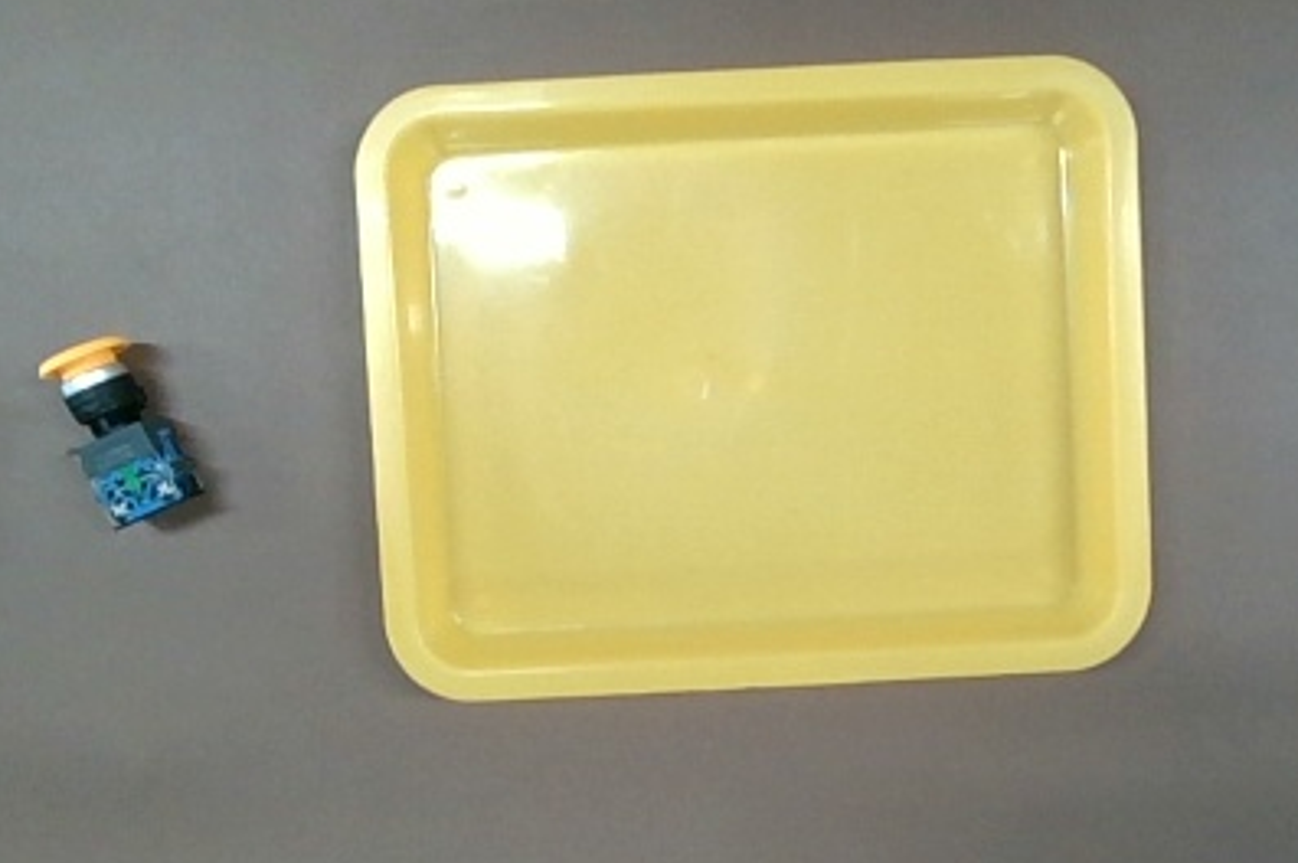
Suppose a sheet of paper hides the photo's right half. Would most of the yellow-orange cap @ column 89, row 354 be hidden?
No.
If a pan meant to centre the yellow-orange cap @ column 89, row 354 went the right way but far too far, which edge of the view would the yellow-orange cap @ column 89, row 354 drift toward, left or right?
Right.
